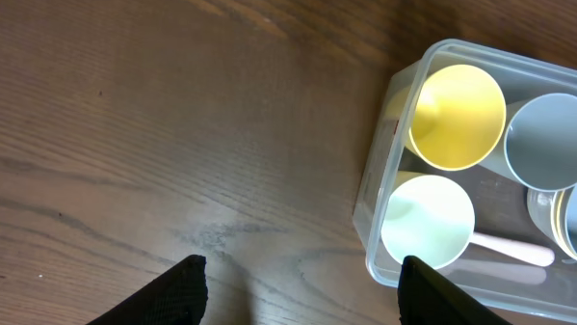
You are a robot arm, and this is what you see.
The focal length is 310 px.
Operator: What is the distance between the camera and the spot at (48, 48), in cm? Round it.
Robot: 29 centimetres.
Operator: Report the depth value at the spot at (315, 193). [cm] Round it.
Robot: 32 centimetres.
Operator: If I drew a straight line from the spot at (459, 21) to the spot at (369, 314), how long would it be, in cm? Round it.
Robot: 32 centimetres.
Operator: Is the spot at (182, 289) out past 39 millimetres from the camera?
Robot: Yes.
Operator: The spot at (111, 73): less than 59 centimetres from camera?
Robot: Yes.
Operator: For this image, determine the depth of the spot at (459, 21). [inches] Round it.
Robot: 12 inches.
